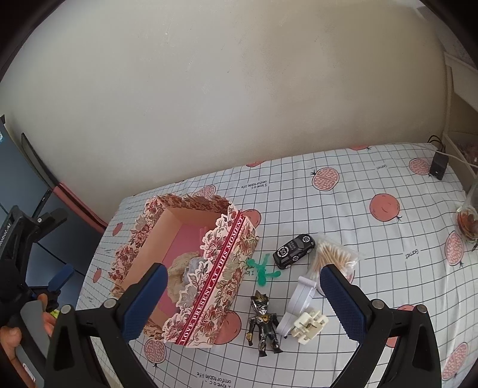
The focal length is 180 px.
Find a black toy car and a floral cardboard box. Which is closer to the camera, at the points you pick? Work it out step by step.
Black toy car: pixel (302, 244), depth: about 28.2 cm
Floral cardboard box: pixel (213, 239), depth: about 24.7 cm
Compare the depths: 24.7 < 28.2
Answer: floral cardboard box
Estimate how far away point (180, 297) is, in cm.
19.8
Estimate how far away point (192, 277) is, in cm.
21.9
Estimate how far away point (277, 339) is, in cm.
22.4
